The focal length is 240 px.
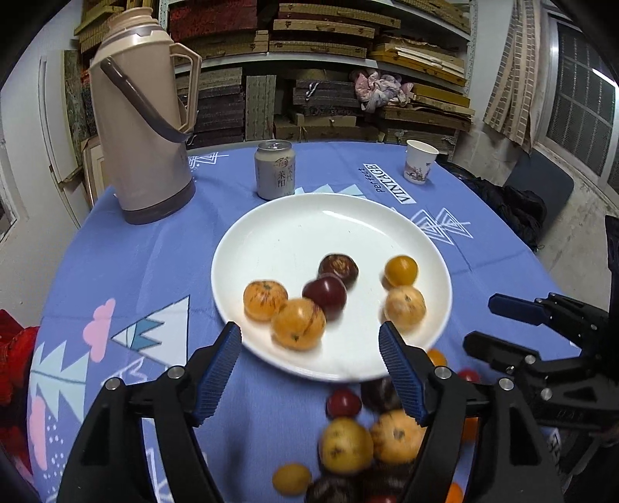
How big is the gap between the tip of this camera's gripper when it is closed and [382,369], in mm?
79

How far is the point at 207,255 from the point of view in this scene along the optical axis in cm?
28.7

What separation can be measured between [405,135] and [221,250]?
1421 millimetres

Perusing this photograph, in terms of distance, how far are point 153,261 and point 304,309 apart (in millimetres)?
234

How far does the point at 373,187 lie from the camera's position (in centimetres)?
43.2

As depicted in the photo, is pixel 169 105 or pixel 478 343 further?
pixel 169 105

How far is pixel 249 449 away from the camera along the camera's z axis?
141mm

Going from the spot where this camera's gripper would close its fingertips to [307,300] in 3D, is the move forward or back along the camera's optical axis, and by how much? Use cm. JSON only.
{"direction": "forward", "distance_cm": 5.6}

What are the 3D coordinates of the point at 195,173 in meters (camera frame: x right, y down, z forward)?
(-0.249, -0.195, 0.447)

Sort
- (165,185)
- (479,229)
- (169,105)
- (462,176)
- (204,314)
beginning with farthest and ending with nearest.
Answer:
(462,176) → (479,229) → (165,185) → (169,105) → (204,314)

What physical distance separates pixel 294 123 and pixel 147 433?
1.457m

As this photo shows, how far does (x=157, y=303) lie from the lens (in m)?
0.231

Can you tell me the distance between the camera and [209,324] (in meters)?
0.220

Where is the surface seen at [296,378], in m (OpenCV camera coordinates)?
(-0.012, 0.099, 0.190)

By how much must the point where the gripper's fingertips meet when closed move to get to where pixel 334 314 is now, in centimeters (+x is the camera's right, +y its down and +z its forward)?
(2.2, 1.2, 8.1)

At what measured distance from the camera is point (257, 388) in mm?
180

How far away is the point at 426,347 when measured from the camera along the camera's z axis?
0.574 ft

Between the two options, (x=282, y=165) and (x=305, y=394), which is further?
(x=282, y=165)

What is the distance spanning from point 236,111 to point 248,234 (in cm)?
115.6

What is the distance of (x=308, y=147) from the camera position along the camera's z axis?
0.564 meters

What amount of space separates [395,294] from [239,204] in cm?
28.0

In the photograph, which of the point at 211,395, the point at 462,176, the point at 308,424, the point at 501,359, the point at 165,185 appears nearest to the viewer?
the point at 211,395

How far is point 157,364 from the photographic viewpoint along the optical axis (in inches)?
7.18

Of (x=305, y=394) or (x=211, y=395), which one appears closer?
(x=211, y=395)

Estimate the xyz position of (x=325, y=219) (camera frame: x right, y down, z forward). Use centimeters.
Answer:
(2.0, -6.1, 32.8)

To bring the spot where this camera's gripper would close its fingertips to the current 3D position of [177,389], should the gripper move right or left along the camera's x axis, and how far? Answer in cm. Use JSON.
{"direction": "left", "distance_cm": 4.6}

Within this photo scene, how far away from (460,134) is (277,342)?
75.59 inches
